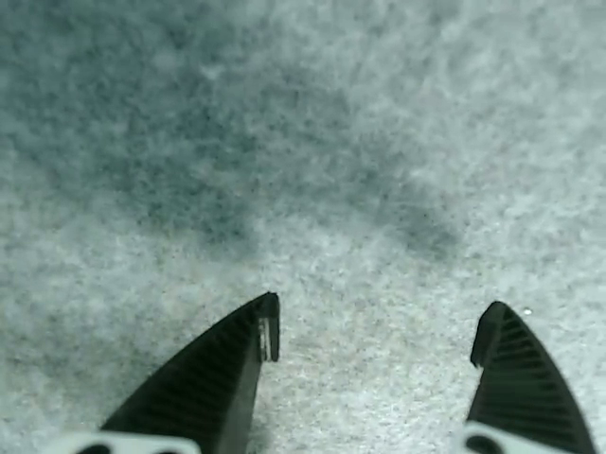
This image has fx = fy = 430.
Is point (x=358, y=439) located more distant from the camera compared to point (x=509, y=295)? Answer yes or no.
Yes
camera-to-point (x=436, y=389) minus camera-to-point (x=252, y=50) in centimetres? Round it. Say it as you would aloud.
Five centimetres
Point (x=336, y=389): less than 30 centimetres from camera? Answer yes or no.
Yes
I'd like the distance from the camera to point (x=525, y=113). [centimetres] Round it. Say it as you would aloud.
Eleven centimetres
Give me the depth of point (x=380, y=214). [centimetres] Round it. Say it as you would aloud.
Twelve centimetres
